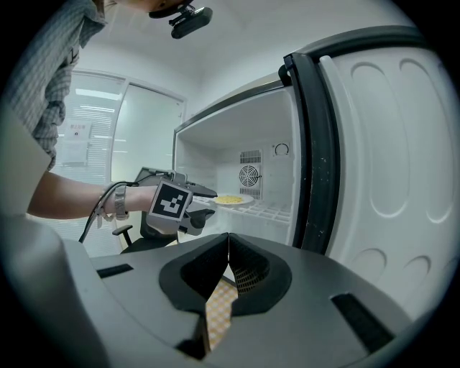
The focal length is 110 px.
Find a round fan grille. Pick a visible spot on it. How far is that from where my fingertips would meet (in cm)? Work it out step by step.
Where the fingertips would meet: at (222, 233), depth ~ 10.7 cm
Round fan grille: at (249, 175), depth ~ 40.3 cm
Forward = object depth - fingertip depth = 40.3 - 10.7 = 29.6 cm
Right of the fingertips ~ 8.3 cm
Down from the fingertips ~ -7.9 cm
Total distance = sqrt(forward**2 + right**2 + down**2) = sqrt(29.6**2 + 8.3**2 + (-7.9)**2) = 31.7 cm
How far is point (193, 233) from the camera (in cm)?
18.7
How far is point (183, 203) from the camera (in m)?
0.156
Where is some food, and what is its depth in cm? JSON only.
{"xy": [226, 200], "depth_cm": 32.8}
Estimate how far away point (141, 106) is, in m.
1.022
